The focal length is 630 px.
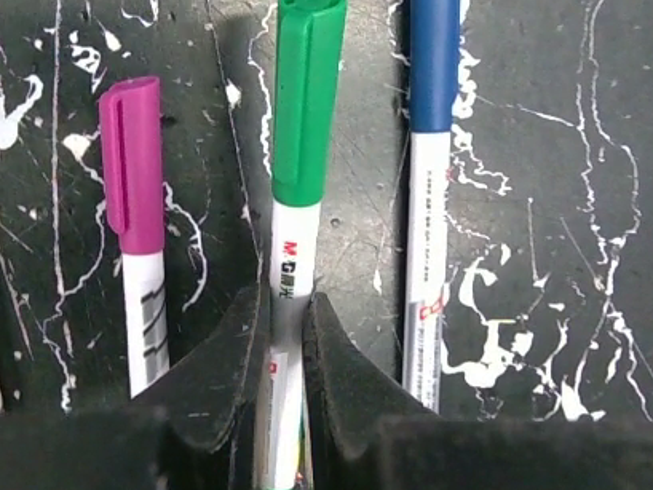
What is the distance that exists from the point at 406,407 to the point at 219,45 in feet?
0.339

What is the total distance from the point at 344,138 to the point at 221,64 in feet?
0.121

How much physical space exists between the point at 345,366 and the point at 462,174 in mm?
94

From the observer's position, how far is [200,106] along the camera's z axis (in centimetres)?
15.3

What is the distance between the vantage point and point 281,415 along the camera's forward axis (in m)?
0.150

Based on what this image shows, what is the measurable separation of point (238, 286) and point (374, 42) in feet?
0.240

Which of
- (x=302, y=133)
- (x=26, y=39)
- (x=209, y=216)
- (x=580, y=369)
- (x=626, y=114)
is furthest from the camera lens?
(x=580, y=369)

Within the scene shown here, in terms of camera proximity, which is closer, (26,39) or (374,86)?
(26,39)

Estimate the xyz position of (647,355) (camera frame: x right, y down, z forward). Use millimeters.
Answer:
(105, 36, 211)

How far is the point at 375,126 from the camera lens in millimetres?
166

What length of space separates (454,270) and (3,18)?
13.3 cm

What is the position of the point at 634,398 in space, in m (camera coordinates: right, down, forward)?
(0.102, 0.051, 0.215)

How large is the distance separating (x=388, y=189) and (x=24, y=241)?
9.5 cm

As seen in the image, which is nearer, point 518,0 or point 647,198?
point 518,0

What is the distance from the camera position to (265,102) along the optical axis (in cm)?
15.6

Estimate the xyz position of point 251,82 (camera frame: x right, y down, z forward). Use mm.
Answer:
(-19, -41, 154)

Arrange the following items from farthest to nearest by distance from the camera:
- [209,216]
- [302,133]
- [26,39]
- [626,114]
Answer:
1. [626,114]
2. [209,216]
3. [26,39]
4. [302,133]

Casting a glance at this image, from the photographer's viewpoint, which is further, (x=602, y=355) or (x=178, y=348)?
(x=602, y=355)

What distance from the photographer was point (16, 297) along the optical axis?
0.154 m

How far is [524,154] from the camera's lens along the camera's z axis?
0.587 feet

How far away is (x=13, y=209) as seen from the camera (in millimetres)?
148

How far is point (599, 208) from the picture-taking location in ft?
0.624

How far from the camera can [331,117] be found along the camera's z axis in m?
0.114
